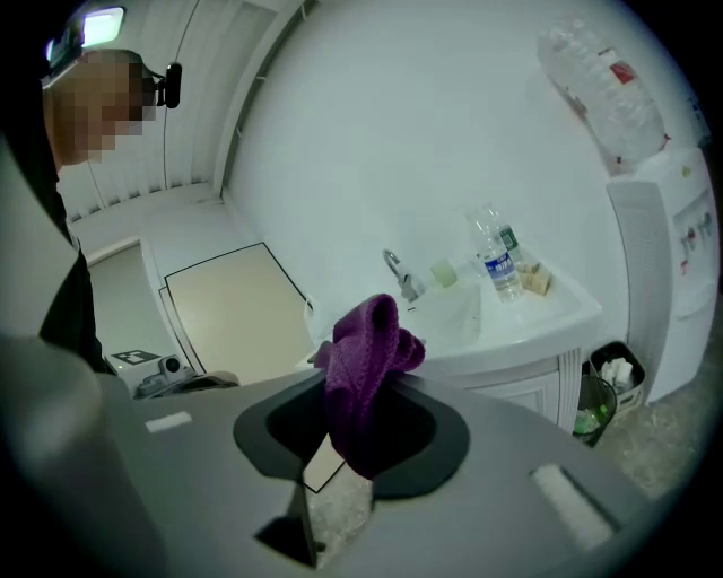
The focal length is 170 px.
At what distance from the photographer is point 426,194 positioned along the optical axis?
63.4 cm

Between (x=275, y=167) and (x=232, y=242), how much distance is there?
0.903 meters

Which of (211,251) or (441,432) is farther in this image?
(211,251)

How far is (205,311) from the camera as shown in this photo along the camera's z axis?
3.073 ft

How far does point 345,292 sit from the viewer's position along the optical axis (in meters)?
1.101

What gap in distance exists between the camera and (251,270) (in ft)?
4.207

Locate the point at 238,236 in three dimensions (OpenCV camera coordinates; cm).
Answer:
(-127.9, -51.2, 155.4)

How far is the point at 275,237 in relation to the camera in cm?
133.9

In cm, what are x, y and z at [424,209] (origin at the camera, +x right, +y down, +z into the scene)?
(27.2, -31.9, 66.3)

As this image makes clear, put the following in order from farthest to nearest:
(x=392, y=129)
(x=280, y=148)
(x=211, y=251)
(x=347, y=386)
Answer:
1. (x=211, y=251)
2. (x=280, y=148)
3. (x=392, y=129)
4. (x=347, y=386)

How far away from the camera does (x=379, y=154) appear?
26.39 inches

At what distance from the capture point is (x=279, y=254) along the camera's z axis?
1378mm

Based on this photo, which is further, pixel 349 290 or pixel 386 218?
pixel 349 290

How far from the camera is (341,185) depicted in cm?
83.8

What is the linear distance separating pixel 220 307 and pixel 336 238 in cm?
95.1

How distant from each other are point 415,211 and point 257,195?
1.413 meters

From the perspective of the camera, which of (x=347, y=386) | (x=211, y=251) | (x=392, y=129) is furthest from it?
(x=211, y=251)

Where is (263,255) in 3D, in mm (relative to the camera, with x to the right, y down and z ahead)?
(-865, -262, 1410)

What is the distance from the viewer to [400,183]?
0.675m

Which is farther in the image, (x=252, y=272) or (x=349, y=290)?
(x=252, y=272)

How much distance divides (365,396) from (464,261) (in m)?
0.733

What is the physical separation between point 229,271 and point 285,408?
59.28 inches

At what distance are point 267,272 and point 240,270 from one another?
0.225 metres
